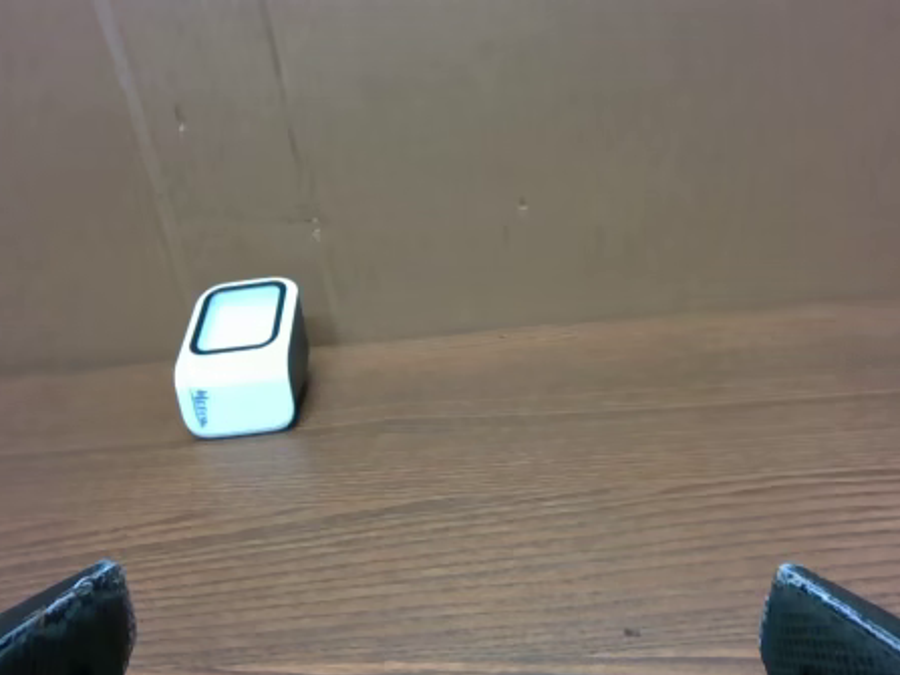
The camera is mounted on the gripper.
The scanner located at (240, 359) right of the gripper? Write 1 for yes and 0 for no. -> 0
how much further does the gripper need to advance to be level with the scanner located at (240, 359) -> 0.381 m
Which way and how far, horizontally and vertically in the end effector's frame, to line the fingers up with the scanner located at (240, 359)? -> left 0.157 m and down 0.135 m
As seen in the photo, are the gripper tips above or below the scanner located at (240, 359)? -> below
